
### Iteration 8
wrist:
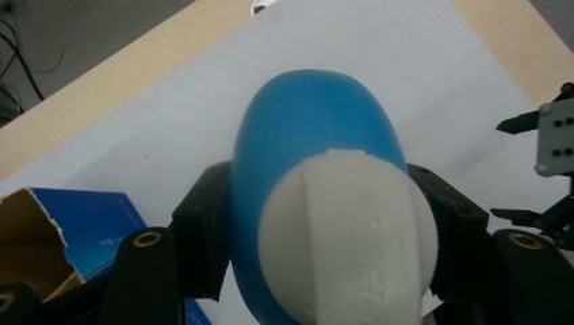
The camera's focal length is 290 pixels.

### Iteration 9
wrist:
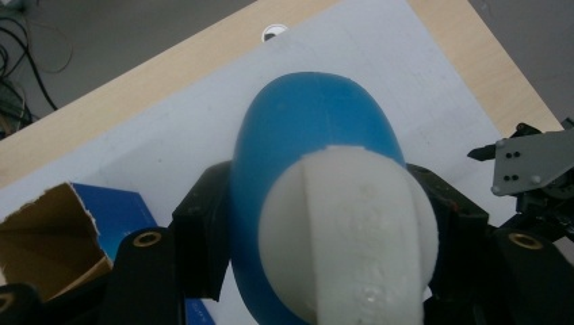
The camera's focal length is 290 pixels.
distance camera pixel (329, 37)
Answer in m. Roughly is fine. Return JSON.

{"answer_m": 0.52}

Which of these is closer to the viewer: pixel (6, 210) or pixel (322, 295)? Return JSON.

{"answer": "pixel (322, 295)"}

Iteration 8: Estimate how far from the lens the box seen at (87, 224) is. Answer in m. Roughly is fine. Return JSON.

{"answer_m": 0.32}

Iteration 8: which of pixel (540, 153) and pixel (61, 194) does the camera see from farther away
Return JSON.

{"answer": "pixel (61, 194)"}

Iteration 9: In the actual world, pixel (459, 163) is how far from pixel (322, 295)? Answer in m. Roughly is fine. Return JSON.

{"answer_m": 0.53}

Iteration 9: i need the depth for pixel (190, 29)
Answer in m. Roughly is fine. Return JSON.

{"answer_m": 1.25}

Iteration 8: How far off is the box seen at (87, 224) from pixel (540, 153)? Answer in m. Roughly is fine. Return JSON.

{"answer_m": 0.43}

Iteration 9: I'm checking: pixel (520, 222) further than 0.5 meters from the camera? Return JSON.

{"answer": false}

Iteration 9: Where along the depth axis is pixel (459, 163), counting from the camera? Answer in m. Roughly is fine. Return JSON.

{"answer_m": 0.49}

